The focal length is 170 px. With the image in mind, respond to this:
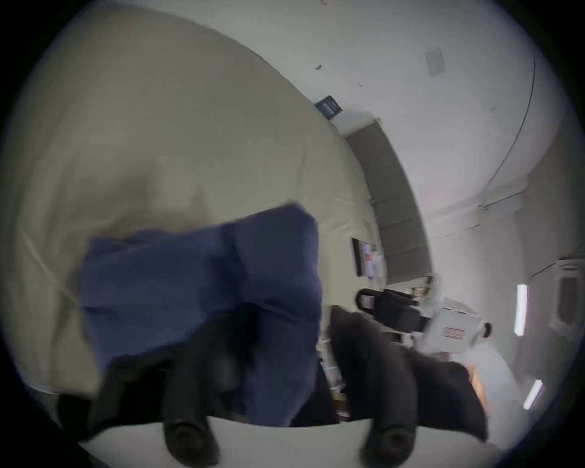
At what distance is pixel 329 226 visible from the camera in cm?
49.4

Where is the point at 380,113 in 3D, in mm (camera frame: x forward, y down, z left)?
(1022, -947, -684)

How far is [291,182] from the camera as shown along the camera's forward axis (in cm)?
39.3

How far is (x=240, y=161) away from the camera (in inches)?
11.15

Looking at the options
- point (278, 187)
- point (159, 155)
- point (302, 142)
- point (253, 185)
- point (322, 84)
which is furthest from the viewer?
point (322, 84)

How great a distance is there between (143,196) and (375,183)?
1111mm

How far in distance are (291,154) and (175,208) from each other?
34.3 centimetres

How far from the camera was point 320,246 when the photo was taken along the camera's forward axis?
0.430 m

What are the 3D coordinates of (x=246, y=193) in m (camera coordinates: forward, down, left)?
(0.276, -0.068, 0.078)

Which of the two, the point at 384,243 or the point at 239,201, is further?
the point at 384,243

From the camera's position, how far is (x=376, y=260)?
787mm

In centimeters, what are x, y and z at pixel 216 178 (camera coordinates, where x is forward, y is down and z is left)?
(23.5, -8.5, 11.5)

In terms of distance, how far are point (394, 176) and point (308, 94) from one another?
760mm

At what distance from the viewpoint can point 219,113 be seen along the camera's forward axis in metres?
0.266

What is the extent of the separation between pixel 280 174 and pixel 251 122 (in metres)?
0.145

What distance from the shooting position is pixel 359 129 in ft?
3.619

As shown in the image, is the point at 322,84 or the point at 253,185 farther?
the point at 322,84

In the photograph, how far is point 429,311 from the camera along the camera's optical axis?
0.182 meters

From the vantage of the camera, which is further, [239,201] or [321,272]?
[321,272]

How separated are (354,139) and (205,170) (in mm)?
1240

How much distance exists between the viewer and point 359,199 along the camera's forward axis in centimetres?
82.7

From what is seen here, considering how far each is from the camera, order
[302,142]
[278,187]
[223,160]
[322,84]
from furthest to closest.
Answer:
1. [322,84]
2. [302,142]
3. [278,187]
4. [223,160]

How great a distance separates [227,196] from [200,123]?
0.145 metres
